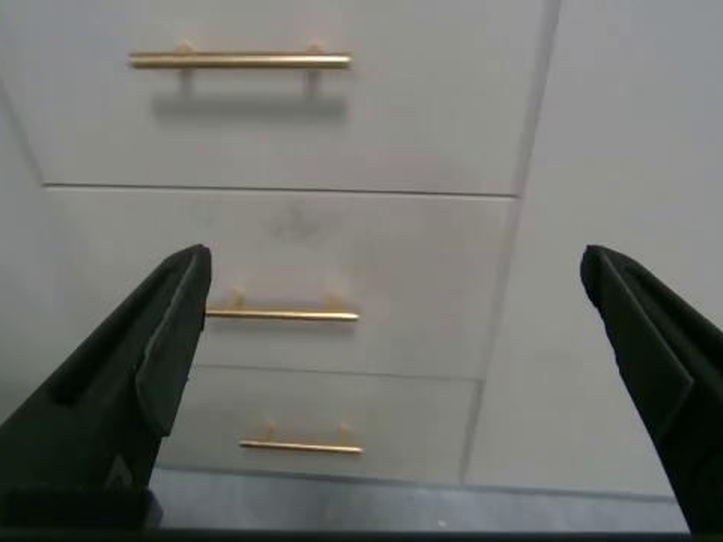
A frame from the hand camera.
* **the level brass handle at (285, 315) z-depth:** 522 mm
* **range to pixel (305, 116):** 396 mm
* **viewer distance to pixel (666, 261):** 478 mm
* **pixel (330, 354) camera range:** 592 mm
